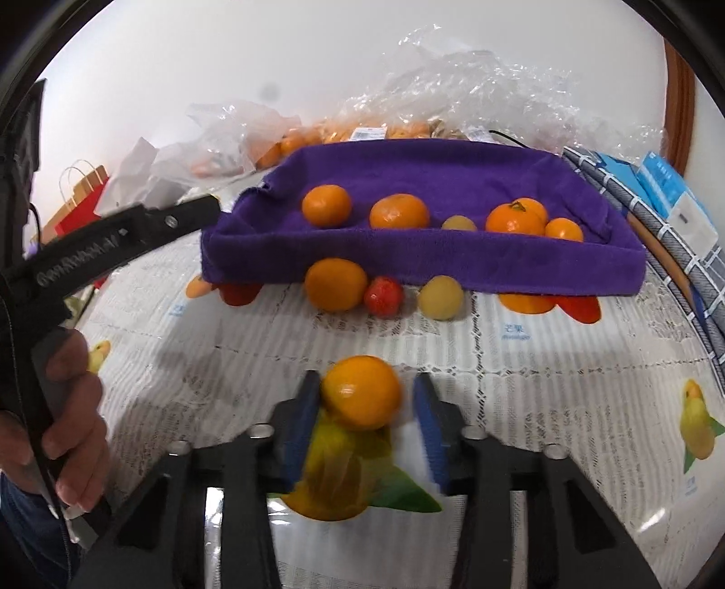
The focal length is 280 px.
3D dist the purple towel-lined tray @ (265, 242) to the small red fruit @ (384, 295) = 0.085 metres
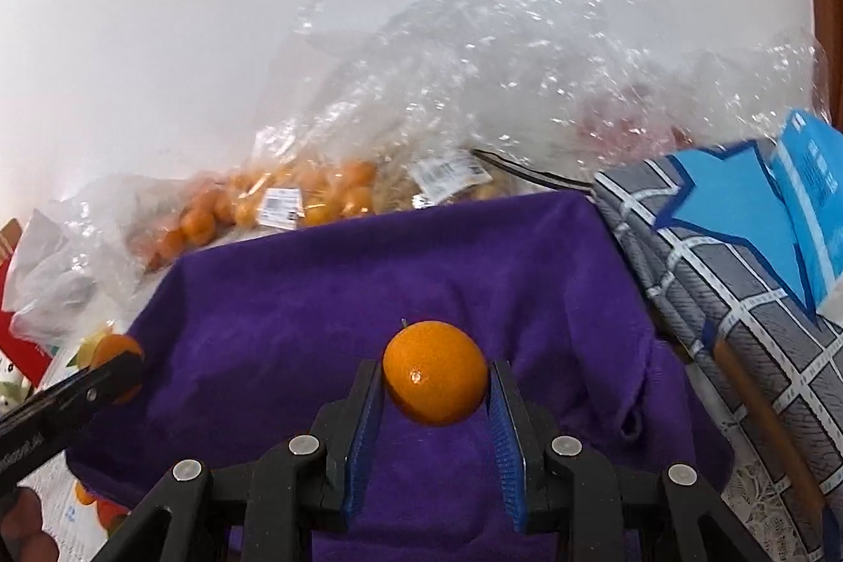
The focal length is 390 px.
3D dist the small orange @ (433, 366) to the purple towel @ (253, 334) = 0.190 metres
